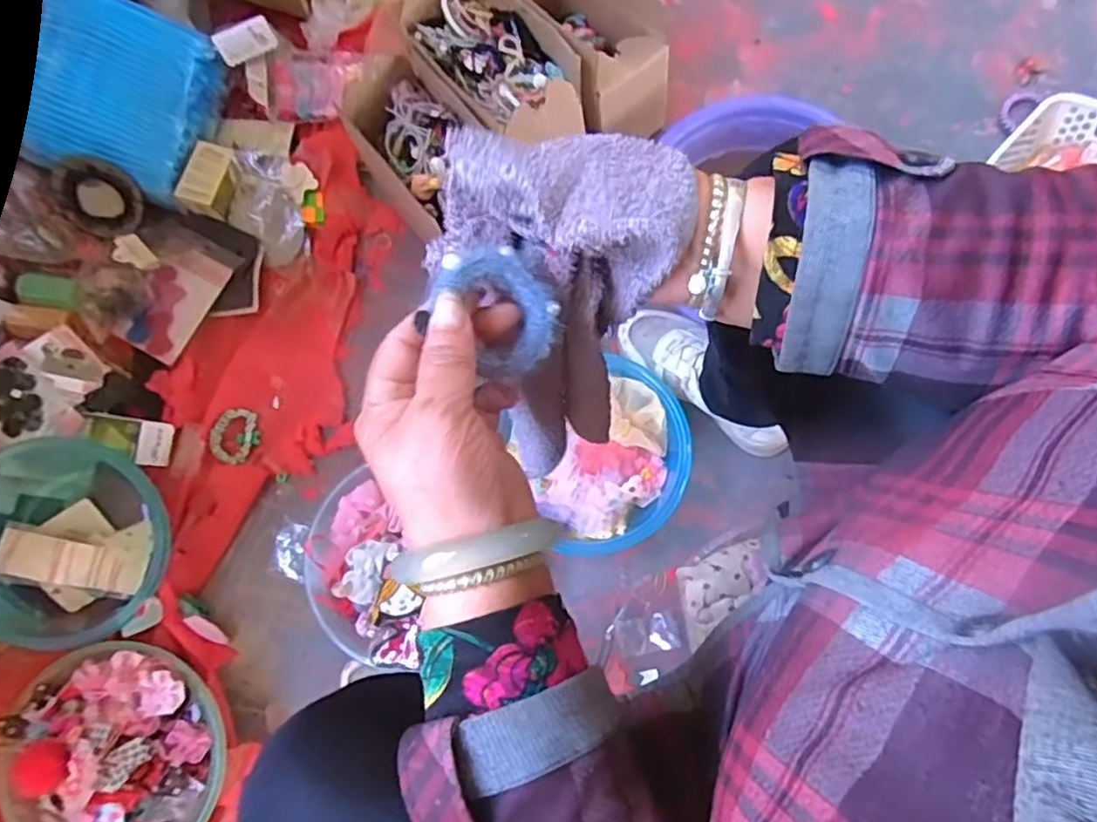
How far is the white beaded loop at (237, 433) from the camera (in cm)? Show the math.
Opposite edges: (234, 408), (234, 465)
Physical size: about 7.0 cm
Apparent size = 465 - 408 = 57 px
Focal length: about 660 px
Depth = focal length * physical size / apparent size = 660 * 7.0 / 57 = 81.1 cm
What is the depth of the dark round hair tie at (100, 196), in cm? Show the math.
Opposite edges: (54, 192), (143, 193)
Physical size: about 10.8 cm
Apparent size = sqrt((143 - 54)^2 + (193 - 192)^2) = 89 px
Depth = focal length * physical size / apparent size = 660 * 10.8 / 89 = 80.1 cm
